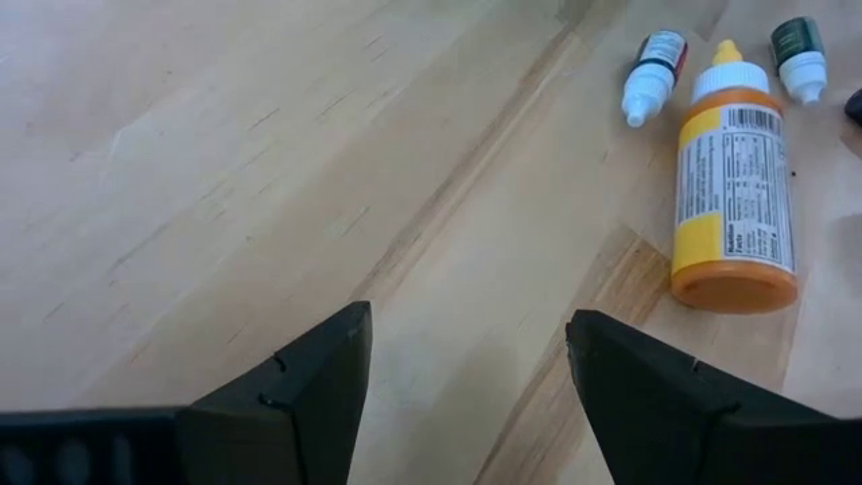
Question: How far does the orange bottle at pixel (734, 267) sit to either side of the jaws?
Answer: That's 0.084 meters to the right.

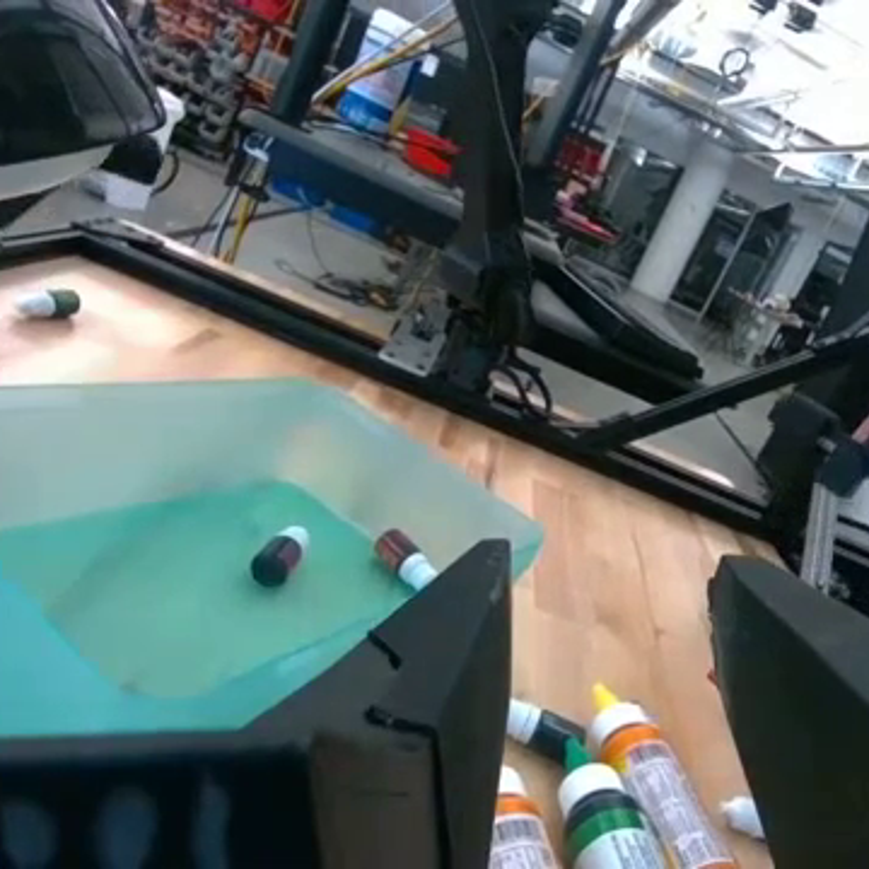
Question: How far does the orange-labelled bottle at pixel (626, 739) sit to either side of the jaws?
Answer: That's 0.022 meters to the right.

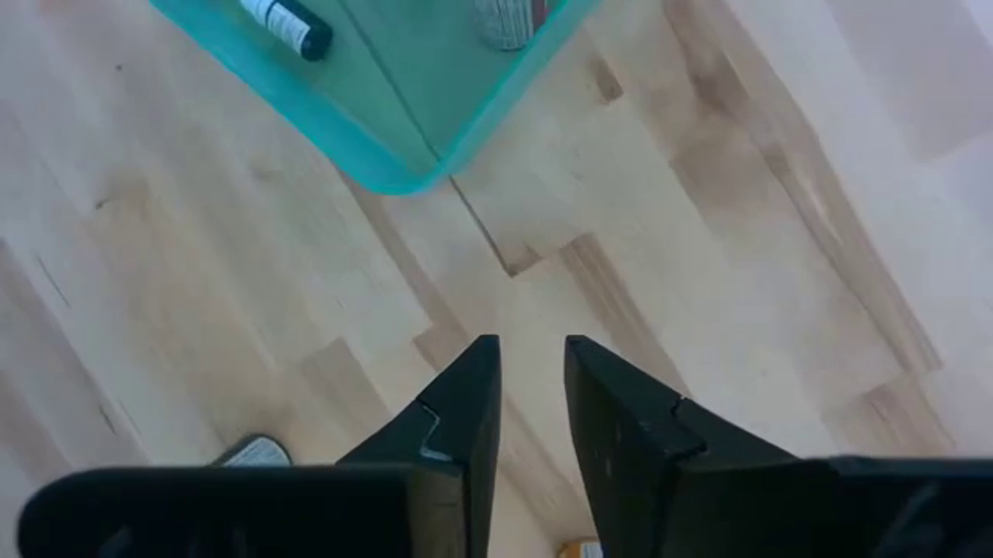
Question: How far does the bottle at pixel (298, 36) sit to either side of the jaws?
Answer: That's 0.097 meters to the left.

